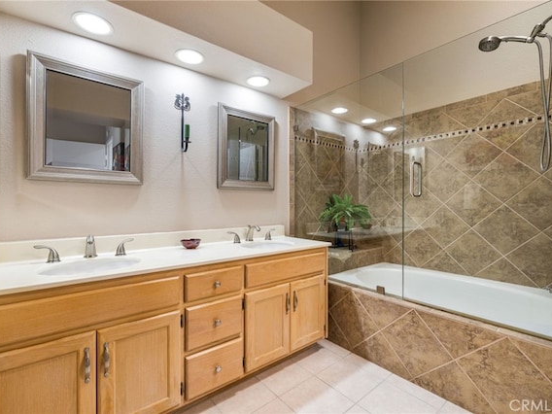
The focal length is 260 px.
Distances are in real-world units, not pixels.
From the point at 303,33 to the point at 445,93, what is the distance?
144 cm

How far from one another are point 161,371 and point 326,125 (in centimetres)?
239

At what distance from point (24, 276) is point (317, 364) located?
5.79ft

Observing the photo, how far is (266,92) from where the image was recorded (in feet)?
7.56

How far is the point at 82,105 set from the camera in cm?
149

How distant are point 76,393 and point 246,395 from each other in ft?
2.94

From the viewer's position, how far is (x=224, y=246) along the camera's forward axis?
1.87 m

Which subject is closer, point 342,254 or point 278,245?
point 278,245

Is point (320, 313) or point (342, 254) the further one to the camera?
point (342, 254)

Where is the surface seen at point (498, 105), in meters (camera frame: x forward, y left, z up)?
(2.20, -1.83, 0.84)

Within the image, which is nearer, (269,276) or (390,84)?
(269,276)

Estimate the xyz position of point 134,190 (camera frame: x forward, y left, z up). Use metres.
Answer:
(1.66, 0.92, 0.10)

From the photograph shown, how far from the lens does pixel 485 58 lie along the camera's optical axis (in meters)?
2.21

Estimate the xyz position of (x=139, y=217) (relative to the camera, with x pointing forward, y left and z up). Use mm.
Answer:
(1680, 892, -67)

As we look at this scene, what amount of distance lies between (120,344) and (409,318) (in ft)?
5.45

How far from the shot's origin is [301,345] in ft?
6.01

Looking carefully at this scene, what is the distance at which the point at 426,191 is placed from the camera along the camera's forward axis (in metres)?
2.59

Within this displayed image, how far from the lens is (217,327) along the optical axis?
55.3 inches

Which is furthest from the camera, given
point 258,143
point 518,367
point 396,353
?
point 258,143

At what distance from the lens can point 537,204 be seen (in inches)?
79.5

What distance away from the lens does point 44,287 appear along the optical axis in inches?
37.4

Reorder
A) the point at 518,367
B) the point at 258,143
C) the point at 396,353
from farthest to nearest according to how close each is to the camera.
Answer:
the point at 258,143 → the point at 396,353 → the point at 518,367

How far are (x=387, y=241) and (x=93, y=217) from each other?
8.33 ft
